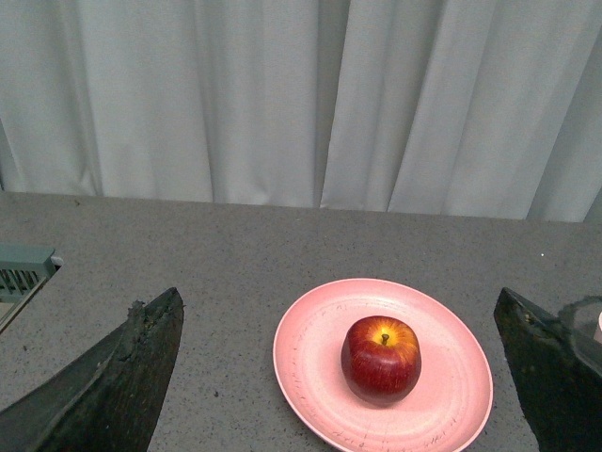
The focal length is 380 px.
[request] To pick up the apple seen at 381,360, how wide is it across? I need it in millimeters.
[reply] About 74 mm.
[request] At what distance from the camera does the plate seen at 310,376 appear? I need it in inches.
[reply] Estimated at 15.6 in.
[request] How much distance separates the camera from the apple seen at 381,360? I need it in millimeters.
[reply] It's roughly 336 mm from the lens.
